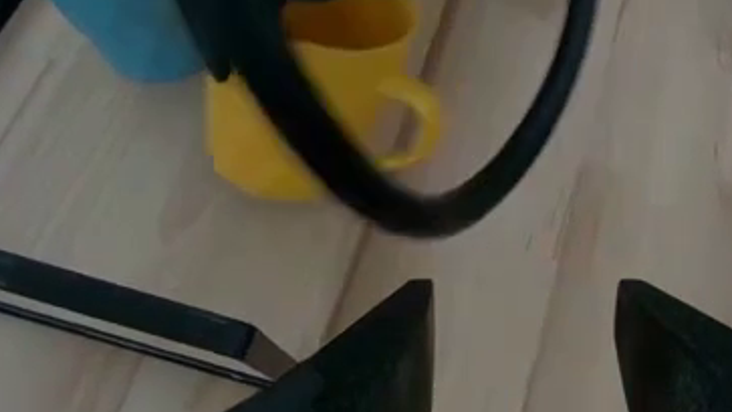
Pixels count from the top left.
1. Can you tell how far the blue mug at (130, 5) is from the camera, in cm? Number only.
32.5
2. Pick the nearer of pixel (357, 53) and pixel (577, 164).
pixel (357, 53)
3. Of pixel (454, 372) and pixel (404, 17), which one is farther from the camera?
pixel (454, 372)
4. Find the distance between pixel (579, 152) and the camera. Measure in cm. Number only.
41.5
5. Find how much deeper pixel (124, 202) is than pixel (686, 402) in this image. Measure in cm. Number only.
29.0
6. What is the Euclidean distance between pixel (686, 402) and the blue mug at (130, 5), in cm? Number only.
31.4
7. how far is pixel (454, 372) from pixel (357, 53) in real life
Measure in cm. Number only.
19.5
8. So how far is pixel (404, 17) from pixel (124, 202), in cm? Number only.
17.9
